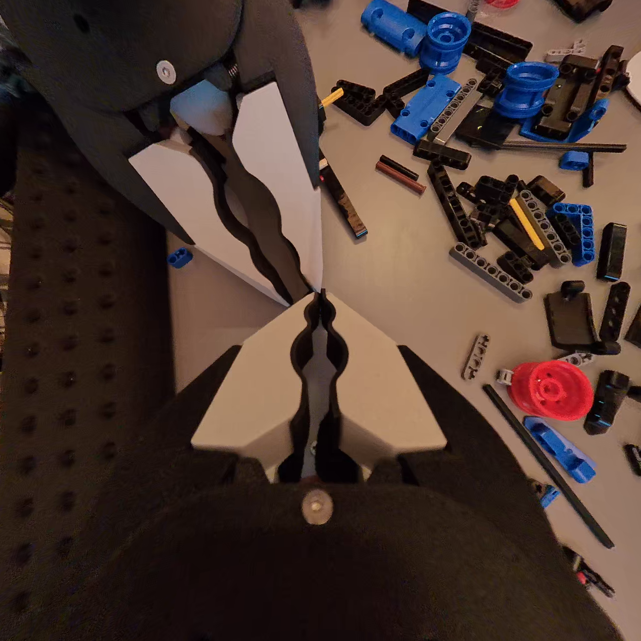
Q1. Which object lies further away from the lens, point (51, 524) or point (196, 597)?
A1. point (51, 524)

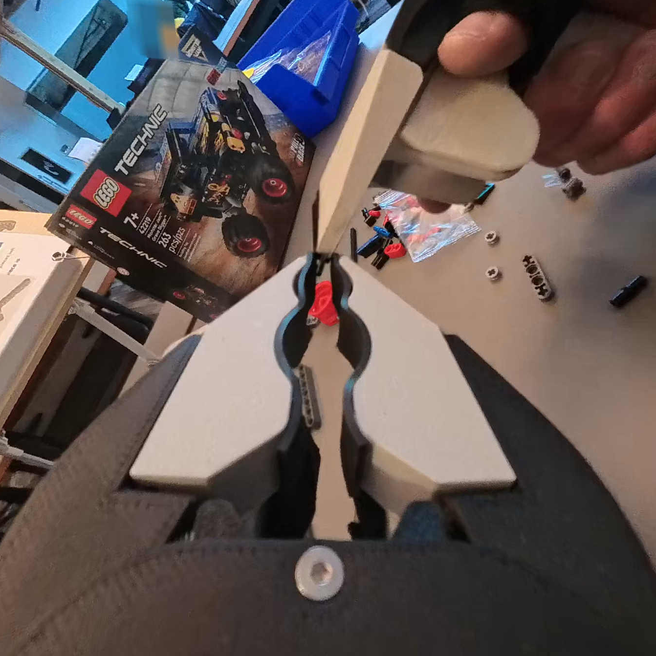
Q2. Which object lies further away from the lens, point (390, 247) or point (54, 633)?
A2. point (390, 247)

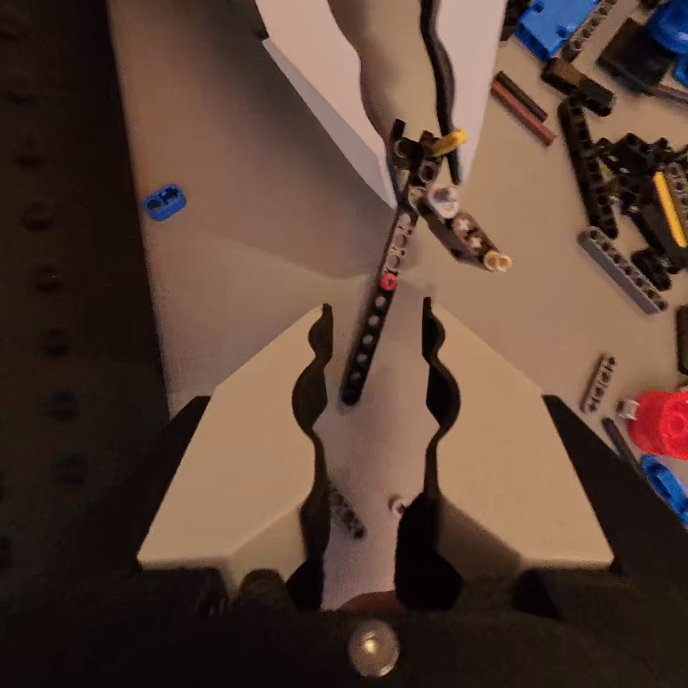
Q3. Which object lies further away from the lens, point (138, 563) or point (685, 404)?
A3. point (685, 404)

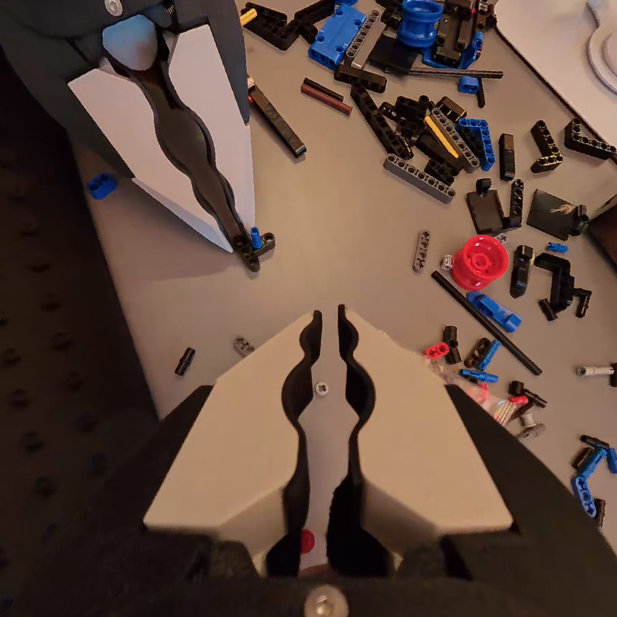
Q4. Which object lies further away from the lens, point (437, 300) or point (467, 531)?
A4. point (437, 300)

